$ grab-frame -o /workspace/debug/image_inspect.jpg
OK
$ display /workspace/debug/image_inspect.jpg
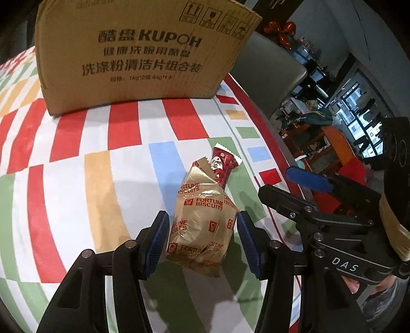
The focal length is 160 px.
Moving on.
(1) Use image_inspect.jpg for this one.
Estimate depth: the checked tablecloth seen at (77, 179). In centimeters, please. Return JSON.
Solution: {"result_cm": 10.7}
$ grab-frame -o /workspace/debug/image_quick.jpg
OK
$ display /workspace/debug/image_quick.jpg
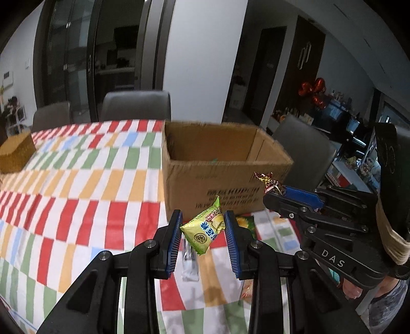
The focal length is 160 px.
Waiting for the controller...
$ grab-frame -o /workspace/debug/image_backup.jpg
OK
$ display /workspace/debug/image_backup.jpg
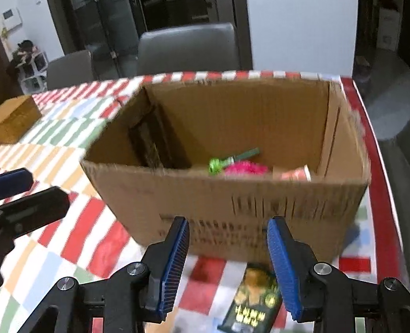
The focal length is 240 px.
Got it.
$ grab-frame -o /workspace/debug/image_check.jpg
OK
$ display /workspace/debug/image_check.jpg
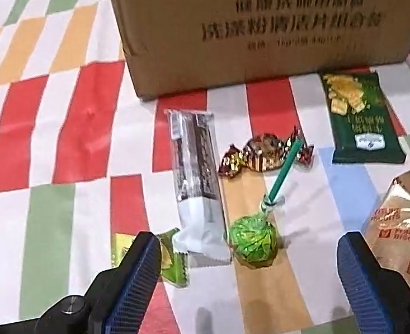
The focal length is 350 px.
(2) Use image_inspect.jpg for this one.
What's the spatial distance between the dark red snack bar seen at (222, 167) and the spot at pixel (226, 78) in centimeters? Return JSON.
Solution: {"result_cm": 24.4}
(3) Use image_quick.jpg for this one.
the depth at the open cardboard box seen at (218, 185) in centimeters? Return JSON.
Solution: {"result_cm": 24.8}
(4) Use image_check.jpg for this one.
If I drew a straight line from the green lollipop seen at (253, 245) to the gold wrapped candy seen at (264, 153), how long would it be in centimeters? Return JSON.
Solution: {"result_cm": 5.8}
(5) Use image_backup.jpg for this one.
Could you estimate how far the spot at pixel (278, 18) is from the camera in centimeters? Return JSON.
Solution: {"result_cm": 107.4}
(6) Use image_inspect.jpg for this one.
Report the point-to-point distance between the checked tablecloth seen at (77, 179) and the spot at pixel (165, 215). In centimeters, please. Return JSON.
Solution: {"result_cm": 8.8}
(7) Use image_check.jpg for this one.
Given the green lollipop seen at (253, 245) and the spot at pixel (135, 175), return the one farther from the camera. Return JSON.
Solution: {"result": "spot at pixel (135, 175)"}
